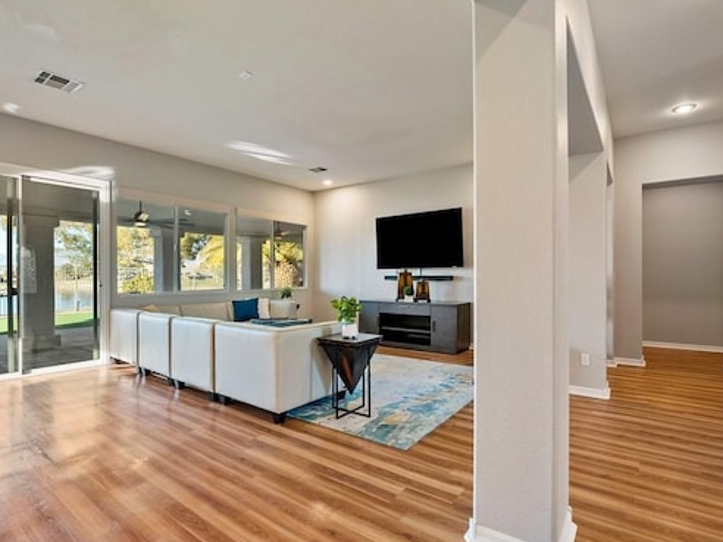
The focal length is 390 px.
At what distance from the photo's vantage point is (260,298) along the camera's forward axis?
21.6ft

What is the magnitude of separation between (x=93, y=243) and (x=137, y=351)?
1677 millimetres

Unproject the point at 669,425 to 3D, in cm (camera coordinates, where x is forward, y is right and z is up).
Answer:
(305, 235, -118)

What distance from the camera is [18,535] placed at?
5.57 ft

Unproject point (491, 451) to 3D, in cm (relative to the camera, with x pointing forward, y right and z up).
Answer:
(165, 54, -76)

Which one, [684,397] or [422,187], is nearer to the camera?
[684,397]

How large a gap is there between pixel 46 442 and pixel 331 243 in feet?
19.0

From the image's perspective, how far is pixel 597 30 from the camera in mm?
2926

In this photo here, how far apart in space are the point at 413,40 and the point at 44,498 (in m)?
3.71

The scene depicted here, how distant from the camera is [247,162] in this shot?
6050 mm

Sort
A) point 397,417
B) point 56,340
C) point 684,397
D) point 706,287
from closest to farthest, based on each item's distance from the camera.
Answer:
point 397,417 < point 684,397 < point 56,340 < point 706,287

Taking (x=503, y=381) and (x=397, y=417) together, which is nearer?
(x=503, y=381)

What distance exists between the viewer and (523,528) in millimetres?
1586

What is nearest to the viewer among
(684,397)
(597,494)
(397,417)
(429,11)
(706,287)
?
(597,494)

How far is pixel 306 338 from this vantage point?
10.5 feet

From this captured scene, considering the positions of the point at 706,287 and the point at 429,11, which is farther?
the point at 706,287

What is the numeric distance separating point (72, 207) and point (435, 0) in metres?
4.77

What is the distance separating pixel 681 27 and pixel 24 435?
561cm

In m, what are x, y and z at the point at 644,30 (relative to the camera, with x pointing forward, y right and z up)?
(2.95, 2.07, 1.77)

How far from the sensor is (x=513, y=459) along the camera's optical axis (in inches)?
63.1

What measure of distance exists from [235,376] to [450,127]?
3684mm

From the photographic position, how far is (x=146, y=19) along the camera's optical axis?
268 centimetres

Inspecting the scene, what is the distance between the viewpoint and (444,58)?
3.24 metres
